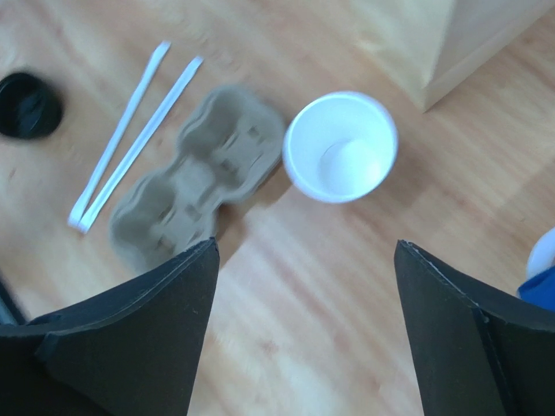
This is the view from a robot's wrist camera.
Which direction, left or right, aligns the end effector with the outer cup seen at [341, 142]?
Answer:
right
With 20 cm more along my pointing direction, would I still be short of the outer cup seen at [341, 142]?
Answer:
no
